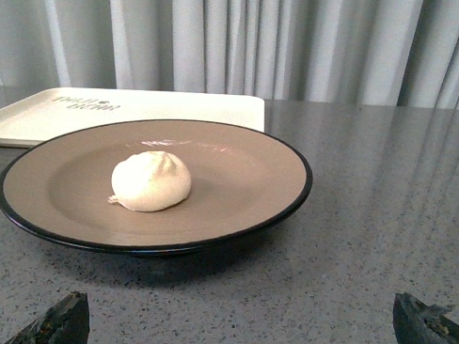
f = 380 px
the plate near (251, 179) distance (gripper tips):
21.1 cm
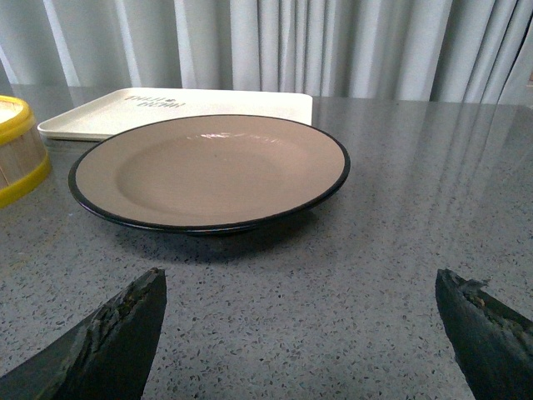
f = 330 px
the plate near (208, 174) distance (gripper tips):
22.7 cm
